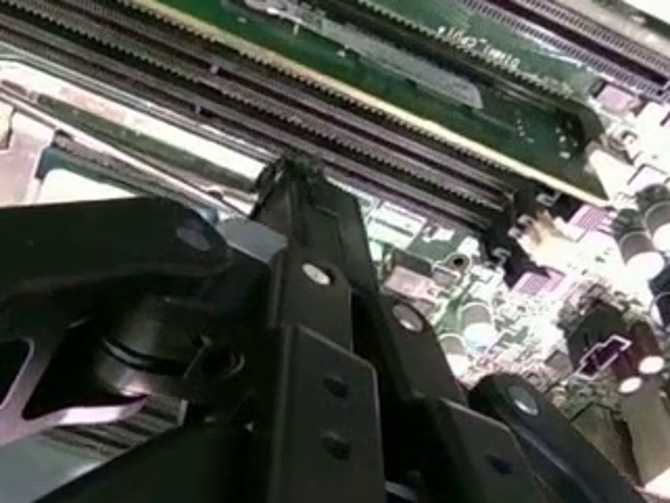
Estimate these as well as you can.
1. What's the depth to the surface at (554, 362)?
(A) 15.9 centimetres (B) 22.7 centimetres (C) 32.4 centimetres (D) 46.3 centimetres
B
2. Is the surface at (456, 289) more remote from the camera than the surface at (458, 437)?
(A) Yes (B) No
A
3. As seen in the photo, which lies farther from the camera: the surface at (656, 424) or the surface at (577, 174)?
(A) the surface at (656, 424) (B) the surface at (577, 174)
A
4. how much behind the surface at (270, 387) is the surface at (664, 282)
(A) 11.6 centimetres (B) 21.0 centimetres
A
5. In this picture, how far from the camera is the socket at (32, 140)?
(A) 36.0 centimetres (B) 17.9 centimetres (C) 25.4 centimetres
B
